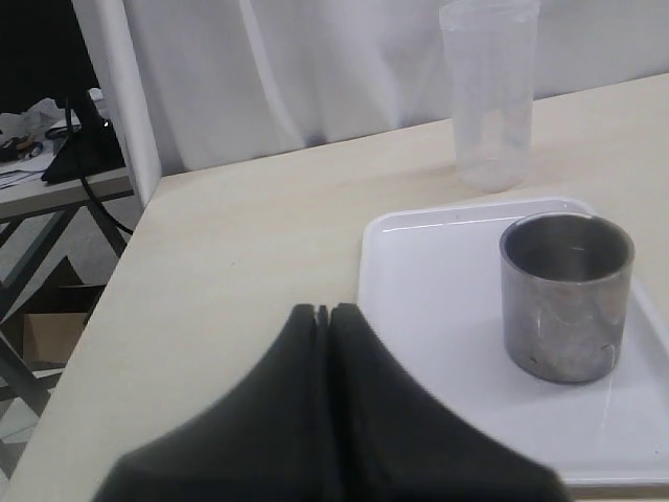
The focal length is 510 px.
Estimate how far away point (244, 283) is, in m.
0.458
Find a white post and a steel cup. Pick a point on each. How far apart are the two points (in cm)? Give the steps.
White post: at (121, 93), depth ≈ 59.6 cm
Steel cup: at (567, 297), depth ≈ 27.5 cm
Gap in the image plane ≈ 41.4 cm
Depth gap = 59.6 − 27.5 = 32.1 cm
Distance = √(gap in the image plane² + depth gap²) = √(41.4² + 32.1²) = 52.4 cm
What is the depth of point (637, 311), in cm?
34.1
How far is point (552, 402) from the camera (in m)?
0.302
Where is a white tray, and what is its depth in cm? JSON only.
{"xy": [428, 281], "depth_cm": 40.9}
